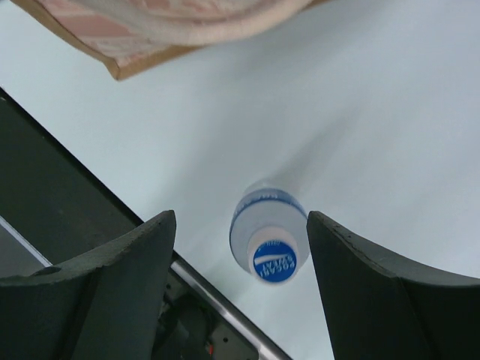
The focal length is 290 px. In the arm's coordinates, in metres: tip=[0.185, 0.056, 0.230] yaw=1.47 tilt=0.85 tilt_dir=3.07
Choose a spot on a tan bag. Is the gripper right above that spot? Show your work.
Tan bag: at (157, 22)
Going straight down, the gripper lands at: (244, 200)
Offset right in the picture ≈ -0.062 m
Offset up in the picture ≈ 0.130 m
Picture right, in the arm's axes = (cos(yaw), sin(yaw)) = (cos(1.47), sin(1.47)) = (0.101, 0.995)
Picture up, in the arm's axes = (-sin(yaw), cos(yaw)) = (-0.995, 0.101)
Move = offset right × picture right + offset up × picture up = -0.062 × (0.101, 0.995) + 0.130 × (-0.995, 0.101) = (-0.136, -0.049) m
New position = tip + move = (0.185, 0.056) + (-0.136, -0.049) = (0.049, 0.007) m
Length of the move = √((-0.136)² + (-0.049)²) = 0.145 m
Lined up (within 0.02 m)? 0.145 ≥ 0.02, so no
